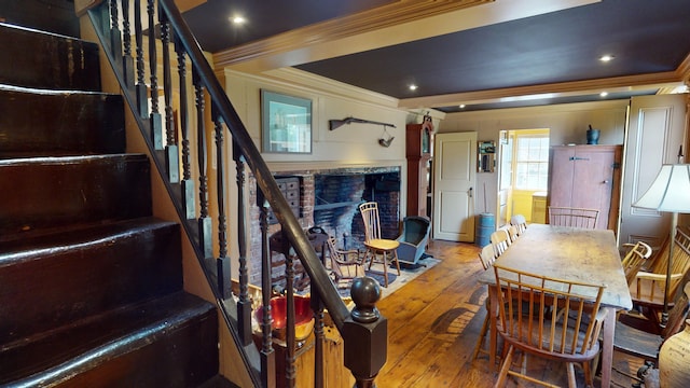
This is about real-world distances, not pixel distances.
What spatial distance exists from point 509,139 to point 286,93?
218 inches

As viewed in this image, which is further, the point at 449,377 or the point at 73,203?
the point at 449,377

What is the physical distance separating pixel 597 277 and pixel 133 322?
2.71m

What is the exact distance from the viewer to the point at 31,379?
30.2 inches

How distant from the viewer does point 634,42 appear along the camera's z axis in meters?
2.66

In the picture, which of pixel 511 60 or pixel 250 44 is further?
pixel 511 60

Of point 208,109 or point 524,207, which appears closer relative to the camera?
point 208,109

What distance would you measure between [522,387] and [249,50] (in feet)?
10.4

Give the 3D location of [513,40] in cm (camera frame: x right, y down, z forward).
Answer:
(128, -117, 260)

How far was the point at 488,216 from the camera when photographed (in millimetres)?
6066

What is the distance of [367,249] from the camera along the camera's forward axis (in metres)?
4.61

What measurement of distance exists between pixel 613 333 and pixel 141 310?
2.58m

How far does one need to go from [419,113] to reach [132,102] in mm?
5184

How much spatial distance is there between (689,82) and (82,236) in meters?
4.63

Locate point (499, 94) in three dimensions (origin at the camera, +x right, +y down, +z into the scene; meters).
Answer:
(2.03, -1.31, 4.49)

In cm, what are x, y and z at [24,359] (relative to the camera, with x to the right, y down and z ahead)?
(-79, 41, 84)

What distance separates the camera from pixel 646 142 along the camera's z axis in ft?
13.7

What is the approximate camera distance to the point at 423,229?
17.5 ft

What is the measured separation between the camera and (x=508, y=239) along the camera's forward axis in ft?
11.3

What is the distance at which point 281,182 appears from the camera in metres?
3.62

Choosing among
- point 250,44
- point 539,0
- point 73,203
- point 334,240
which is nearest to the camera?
point 73,203

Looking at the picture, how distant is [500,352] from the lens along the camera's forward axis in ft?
9.24

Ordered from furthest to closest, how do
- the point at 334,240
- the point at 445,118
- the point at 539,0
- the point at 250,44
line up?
1. the point at 445,118
2. the point at 334,240
3. the point at 250,44
4. the point at 539,0
